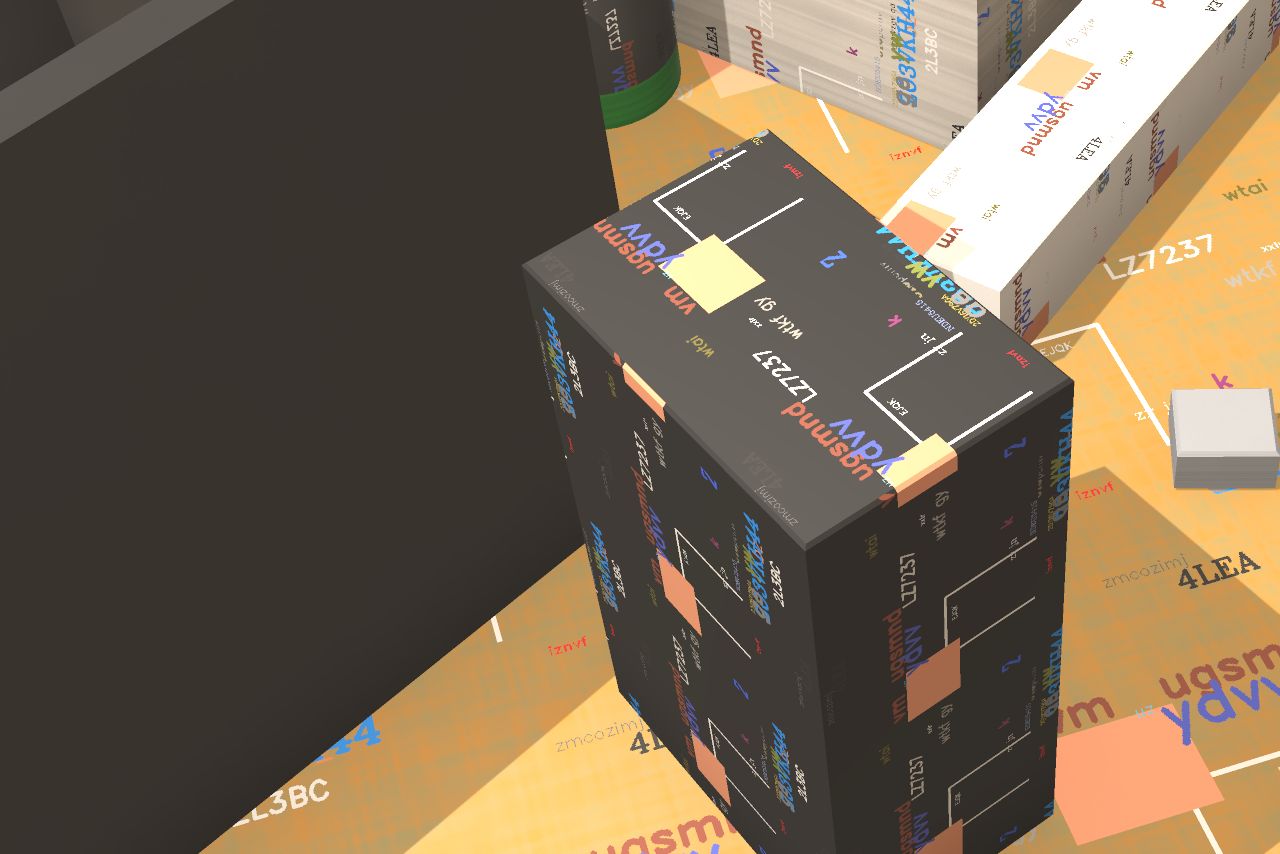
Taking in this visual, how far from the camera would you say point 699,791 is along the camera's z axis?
1.747 feet

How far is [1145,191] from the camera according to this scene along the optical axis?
2.119 ft

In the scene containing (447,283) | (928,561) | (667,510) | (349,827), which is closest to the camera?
(928,561)

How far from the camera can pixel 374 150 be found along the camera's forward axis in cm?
45.5

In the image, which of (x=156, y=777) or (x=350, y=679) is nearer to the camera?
(x=156, y=777)

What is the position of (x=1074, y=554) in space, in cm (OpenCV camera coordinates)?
(11.8, 3.5, 56.7)

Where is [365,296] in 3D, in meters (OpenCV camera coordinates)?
(-0.062, -0.030, 0.476)

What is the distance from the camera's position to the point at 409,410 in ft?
1.664

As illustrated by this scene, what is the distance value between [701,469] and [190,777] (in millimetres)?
187

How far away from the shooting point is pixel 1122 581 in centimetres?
55.9

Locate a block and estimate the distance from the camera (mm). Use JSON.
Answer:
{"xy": [1223, 438], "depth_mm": 567}

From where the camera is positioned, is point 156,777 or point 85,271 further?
point 156,777

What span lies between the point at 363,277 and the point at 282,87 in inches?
2.30

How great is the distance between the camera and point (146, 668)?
48.8 centimetres

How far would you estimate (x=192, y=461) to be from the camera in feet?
1.523

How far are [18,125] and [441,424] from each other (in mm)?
155

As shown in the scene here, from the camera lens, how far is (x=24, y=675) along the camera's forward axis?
1.514 feet

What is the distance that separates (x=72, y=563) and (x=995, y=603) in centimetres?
19.8
